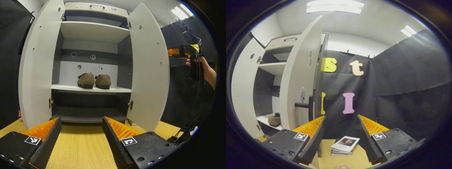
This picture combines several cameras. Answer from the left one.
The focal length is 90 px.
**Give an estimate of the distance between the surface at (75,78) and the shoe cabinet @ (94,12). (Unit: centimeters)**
61.2

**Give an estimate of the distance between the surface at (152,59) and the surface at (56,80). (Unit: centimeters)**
60.9

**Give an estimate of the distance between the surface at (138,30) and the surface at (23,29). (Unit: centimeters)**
113.6

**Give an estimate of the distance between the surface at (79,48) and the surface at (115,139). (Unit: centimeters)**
72.8

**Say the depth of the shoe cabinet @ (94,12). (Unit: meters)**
0.445

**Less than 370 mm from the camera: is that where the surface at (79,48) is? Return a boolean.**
False

